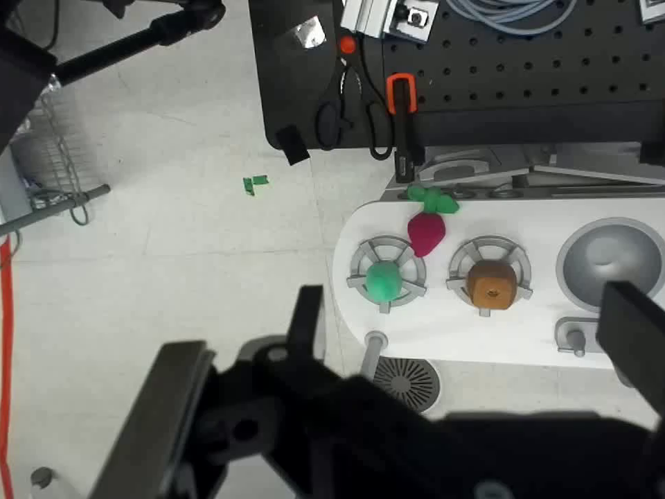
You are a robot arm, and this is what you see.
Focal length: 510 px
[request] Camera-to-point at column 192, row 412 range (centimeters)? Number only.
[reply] 9.9
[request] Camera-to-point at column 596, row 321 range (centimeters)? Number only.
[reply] 81.9
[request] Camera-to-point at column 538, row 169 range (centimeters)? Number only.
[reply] 83.5
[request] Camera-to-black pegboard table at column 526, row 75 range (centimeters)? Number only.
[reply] 71.6
